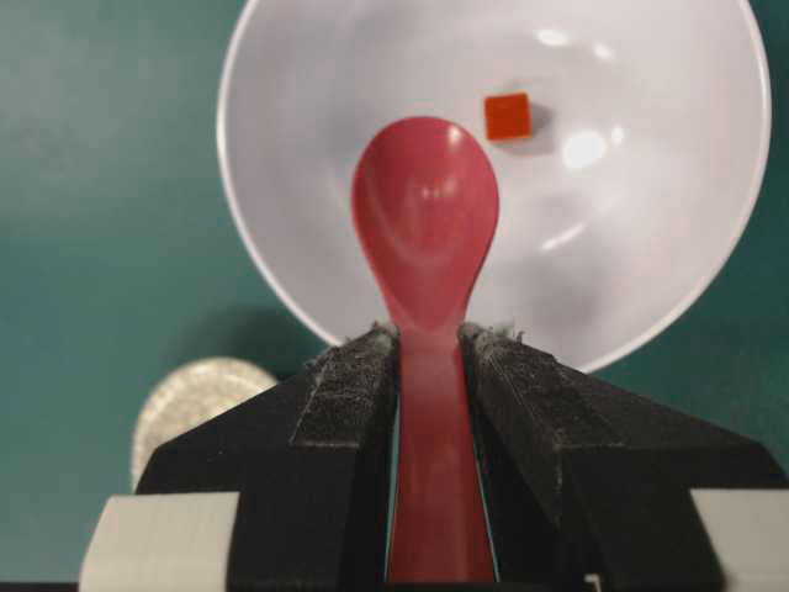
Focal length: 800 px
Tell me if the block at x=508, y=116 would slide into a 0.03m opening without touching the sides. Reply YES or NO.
YES
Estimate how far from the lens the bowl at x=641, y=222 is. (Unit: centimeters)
I'd estimate 24.7cm.
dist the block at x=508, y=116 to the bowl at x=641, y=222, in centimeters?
Roughly 5.6cm in a straight line.
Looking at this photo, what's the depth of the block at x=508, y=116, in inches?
Depth: 10.4in.
